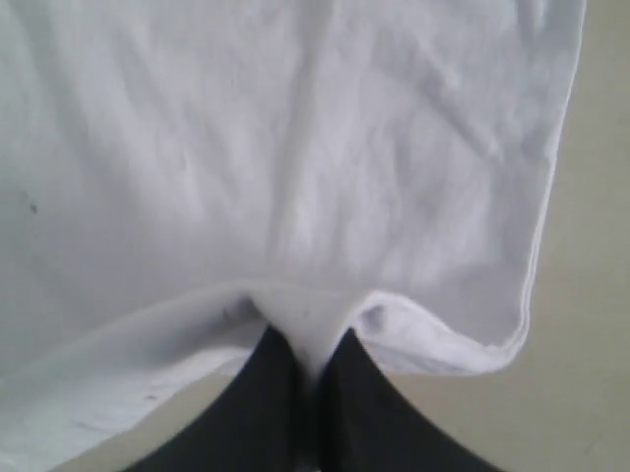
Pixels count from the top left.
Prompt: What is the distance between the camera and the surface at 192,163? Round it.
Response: 25 centimetres

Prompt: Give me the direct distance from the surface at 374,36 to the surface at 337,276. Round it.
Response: 12 centimetres

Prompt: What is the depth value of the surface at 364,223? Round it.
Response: 23 centimetres

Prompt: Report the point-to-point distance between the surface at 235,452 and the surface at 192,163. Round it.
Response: 21 centimetres

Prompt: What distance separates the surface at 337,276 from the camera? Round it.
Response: 24 centimetres

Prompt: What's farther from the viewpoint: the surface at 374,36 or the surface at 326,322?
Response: the surface at 374,36

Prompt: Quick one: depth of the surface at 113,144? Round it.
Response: 26 centimetres

